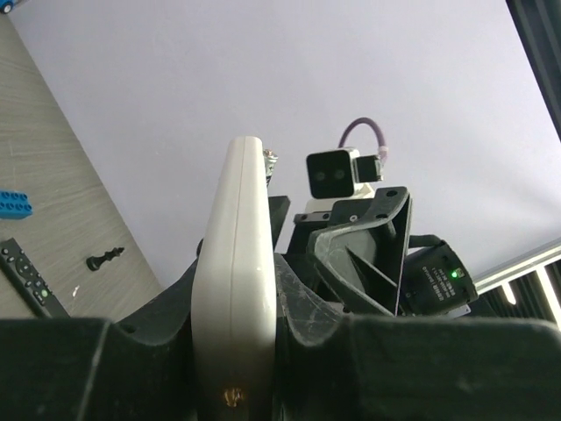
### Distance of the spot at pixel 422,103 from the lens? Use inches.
Around 33.1 in.

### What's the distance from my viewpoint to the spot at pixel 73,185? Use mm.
Around 664 mm.

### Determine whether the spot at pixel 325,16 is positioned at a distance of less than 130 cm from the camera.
Yes.

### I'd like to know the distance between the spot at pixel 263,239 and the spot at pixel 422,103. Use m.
Around 0.843 m.

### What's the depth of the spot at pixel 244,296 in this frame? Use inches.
Around 2.9 in.

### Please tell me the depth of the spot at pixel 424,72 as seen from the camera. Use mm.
Around 830 mm.

